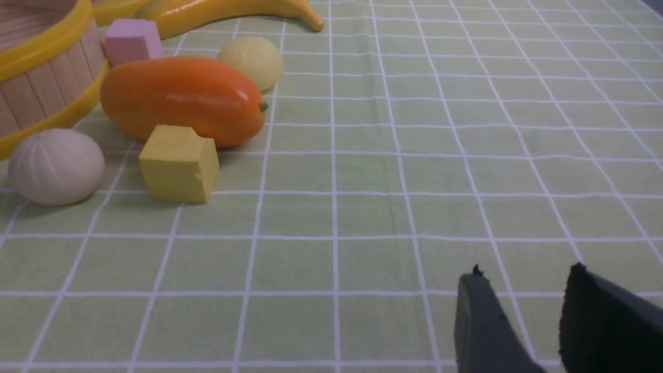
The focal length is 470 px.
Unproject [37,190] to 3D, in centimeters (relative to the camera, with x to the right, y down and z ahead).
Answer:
(-18.0, -0.2, 28.0)

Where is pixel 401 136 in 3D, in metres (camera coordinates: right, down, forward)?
(0.046, -0.045, 0.363)

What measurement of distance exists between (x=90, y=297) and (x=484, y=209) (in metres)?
0.238

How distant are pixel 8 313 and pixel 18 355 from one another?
0.091 ft

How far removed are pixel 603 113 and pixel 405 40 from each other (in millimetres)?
197

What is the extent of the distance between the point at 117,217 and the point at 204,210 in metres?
0.052

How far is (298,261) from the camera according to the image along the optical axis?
0.890 feet

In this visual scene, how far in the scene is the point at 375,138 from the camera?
0.359 m

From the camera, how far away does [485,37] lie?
0.487m

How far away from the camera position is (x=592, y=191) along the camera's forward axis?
1.066ft

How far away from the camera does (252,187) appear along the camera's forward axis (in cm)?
31.4

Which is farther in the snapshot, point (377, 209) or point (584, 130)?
point (584, 130)

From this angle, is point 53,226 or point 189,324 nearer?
point 189,324

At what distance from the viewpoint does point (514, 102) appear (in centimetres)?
40.2

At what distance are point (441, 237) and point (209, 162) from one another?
6.05 inches

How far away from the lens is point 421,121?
378 mm

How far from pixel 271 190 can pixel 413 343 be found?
0.137m

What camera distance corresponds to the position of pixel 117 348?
0.754 feet

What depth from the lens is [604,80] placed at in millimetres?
434

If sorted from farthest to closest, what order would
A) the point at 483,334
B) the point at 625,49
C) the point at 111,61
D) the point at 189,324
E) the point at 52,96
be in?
the point at 625,49 > the point at 111,61 > the point at 52,96 > the point at 189,324 > the point at 483,334

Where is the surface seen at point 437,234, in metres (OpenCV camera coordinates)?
(0.059, 0.025, 0.291)

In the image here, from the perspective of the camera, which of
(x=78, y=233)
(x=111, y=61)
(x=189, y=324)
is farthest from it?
(x=111, y=61)
